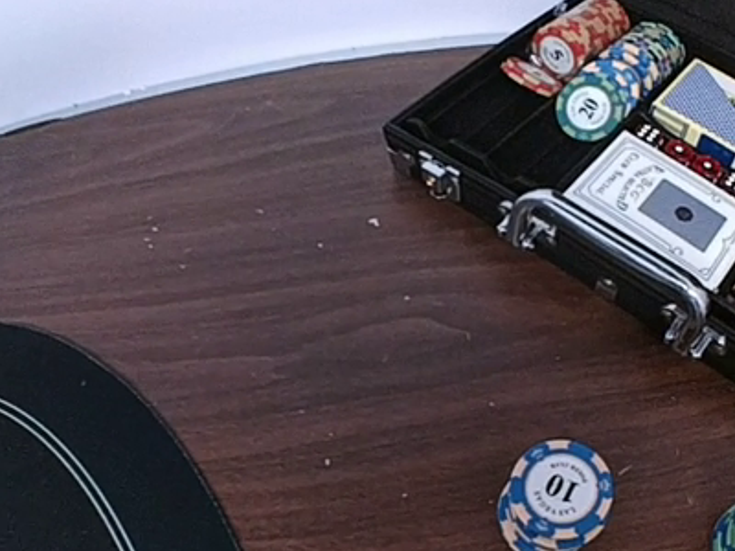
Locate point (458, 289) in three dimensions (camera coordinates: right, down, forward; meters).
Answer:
(0.045, 0.007, 0.308)

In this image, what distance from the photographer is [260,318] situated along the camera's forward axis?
317mm

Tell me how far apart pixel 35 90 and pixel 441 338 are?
1.356 ft

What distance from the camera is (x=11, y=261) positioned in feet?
1.237

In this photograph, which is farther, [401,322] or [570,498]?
[401,322]

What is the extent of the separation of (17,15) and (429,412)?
432 millimetres

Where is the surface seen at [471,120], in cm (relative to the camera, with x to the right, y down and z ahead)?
(5.8, -8.9, 34.6)

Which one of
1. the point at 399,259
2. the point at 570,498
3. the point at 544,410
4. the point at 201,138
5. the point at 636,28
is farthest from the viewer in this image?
the point at 201,138

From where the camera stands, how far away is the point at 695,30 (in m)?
0.348

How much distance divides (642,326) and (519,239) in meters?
0.073

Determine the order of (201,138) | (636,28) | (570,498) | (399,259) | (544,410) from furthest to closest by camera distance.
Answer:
1. (201,138)
2. (636,28)
3. (399,259)
4. (544,410)
5. (570,498)

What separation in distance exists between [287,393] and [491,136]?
7.00 inches

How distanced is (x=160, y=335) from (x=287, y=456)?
10.2 centimetres

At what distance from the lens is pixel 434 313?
302mm

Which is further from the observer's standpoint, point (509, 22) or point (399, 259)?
point (509, 22)

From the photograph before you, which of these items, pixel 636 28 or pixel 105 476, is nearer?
pixel 105 476

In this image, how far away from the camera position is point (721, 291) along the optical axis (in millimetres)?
259

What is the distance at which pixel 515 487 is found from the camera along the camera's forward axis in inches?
8.66

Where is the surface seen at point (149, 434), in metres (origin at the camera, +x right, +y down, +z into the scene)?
(-0.107, 0.075, 0.286)

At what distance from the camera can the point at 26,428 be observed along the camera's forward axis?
0.298 metres

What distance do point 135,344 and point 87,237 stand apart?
99mm

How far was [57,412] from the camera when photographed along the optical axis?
0.301 meters

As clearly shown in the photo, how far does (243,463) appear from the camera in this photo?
272mm
